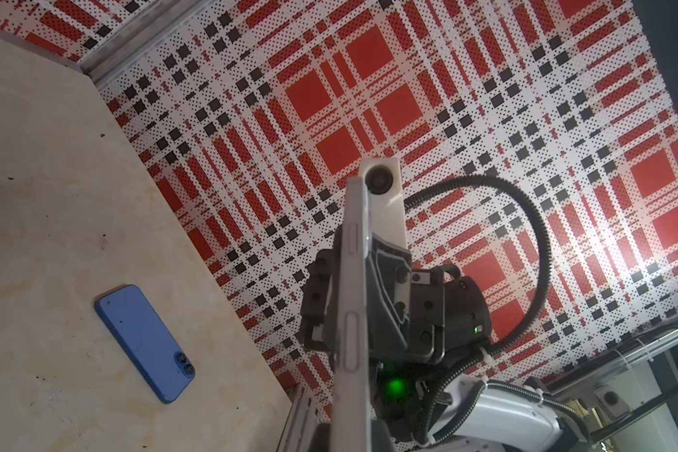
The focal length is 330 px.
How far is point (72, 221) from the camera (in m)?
0.412
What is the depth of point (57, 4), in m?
0.514
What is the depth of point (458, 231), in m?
0.682
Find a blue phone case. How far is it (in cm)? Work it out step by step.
Position in the image: (132, 320)
Opposite edges: (112, 292), (182, 390)
Size in pixels = √((182 − 112)² + (390 − 292)²) = 120 px
Physical size ≈ 14.5 cm
Depth = focal length × physical size / size in pixels = 330 × 14.5 / 120 = 39.9 cm
